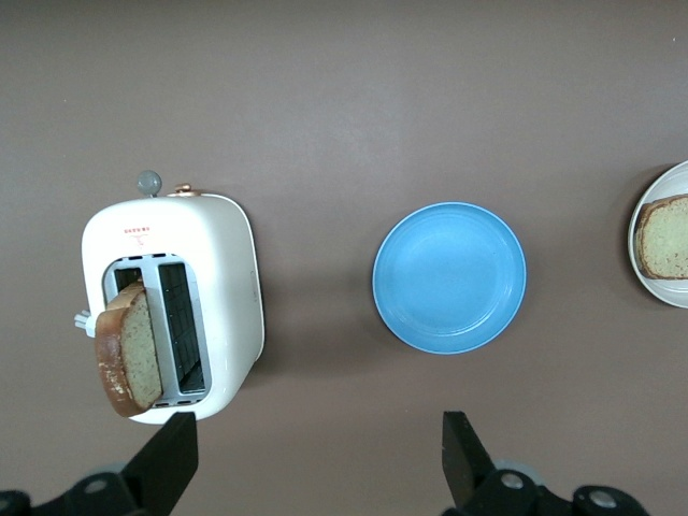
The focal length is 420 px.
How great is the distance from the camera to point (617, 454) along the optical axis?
60.1cm

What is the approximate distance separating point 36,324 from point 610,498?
664 millimetres

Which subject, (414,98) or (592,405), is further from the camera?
(592,405)

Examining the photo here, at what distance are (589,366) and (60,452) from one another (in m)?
0.755

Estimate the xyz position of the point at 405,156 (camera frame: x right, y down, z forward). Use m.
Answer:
(0.074, -0.135, 0.532)

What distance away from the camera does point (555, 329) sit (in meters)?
0.571

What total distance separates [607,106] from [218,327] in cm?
54.1

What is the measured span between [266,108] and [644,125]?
48.5 cm

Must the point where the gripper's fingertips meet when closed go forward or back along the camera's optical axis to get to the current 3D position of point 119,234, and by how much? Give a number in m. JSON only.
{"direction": "forward", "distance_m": 0.213}

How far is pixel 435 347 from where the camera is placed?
55.2 cm

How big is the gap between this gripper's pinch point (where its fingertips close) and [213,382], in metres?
0.270

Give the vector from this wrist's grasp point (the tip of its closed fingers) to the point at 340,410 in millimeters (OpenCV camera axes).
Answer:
(0, 144, 417)

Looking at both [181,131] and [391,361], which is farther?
[391,361]

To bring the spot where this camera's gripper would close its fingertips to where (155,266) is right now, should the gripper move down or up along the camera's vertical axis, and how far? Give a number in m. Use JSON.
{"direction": "up", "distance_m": 0.059}

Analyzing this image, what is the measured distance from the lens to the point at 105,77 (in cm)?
50.9

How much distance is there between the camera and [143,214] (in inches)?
14.85

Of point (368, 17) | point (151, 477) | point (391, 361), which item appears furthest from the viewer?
point (391, 361)

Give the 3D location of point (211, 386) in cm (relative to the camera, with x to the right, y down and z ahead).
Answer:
(-13.2, 12.0, 40.2)

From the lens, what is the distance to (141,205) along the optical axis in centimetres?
38.0

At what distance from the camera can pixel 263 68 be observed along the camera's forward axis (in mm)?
512

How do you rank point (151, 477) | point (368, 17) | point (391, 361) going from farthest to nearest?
1. point (391, 361)
2. point (368, 17)
3. point (151, 477)

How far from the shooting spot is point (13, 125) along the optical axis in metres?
0.514

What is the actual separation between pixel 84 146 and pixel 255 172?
0.711 feet

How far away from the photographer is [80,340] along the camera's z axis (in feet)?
1.833

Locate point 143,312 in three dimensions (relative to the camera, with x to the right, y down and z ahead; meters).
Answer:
(-0.189, 0.046, 0.383)

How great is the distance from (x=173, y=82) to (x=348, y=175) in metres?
0.245

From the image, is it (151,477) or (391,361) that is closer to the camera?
(151,477)
